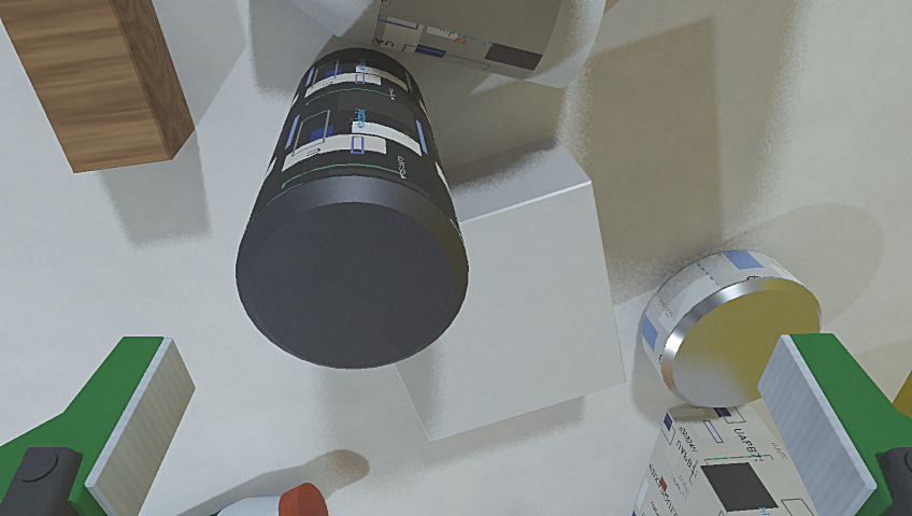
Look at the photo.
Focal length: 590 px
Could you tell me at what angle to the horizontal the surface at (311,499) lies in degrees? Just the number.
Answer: 90
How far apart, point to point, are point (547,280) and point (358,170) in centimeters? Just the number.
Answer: 13.1
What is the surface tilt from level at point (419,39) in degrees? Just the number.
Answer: 41
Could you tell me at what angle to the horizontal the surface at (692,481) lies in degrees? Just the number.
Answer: 90
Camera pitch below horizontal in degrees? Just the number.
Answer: 58
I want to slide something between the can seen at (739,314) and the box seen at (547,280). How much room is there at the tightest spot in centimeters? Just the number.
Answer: 2.7
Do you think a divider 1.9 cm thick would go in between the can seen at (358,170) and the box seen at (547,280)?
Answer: no
